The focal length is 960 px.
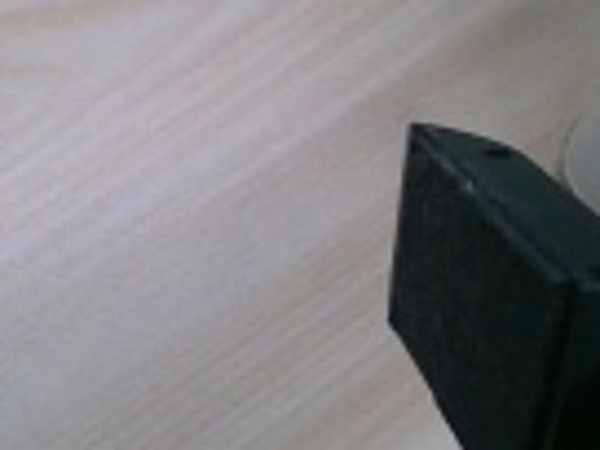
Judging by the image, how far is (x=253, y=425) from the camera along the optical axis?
0.191m

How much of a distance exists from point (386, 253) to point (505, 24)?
0.084 meters

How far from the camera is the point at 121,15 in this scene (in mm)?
238

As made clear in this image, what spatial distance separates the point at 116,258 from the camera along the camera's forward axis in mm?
202

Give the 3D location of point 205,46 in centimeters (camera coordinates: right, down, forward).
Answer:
(-2.4, -4.5, 23.9)

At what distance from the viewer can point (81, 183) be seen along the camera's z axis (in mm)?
210

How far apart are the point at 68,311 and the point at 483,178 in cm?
11.4

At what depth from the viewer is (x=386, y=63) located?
0.820 ft

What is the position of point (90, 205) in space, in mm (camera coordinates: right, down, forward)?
(-47, -4, 208)

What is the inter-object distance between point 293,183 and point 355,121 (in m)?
0.025

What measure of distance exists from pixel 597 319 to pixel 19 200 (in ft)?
0.482

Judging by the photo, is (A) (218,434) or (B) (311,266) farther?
(B) (311,266)

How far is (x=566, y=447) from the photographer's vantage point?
8.9cm

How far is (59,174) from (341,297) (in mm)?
68

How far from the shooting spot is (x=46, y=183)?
20.8 cm

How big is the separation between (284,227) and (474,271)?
0.119m

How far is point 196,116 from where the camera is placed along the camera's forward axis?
8.93 inches

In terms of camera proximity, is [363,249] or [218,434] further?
[363,249]

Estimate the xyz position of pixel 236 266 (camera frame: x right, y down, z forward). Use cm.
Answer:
(-1.5, 0.9, 20.9)

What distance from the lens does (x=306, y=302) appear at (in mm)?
208
